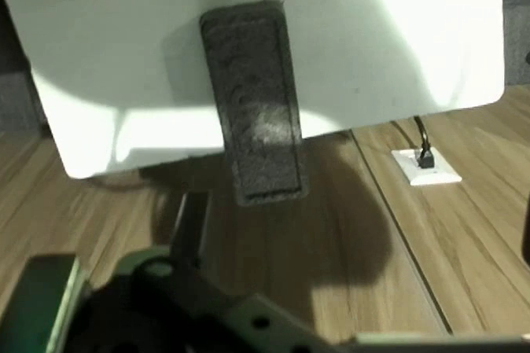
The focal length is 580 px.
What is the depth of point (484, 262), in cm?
73.6
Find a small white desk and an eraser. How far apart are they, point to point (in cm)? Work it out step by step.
Small white desk: pixel (112, 41), depth ≈ 36.4 cm
Eraser: pixel (253, 103), depth ≈ 34.5 cm
Offset across the image ≈ 9.8 cm
Depth offset = 36.4 - 34.5 = 1.9 cm
Distance = √(offset across the image² + depth offset²) = √(9.8² + 1.9²) = 10.0 cm
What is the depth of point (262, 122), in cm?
34.9
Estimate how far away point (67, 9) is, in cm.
35.7
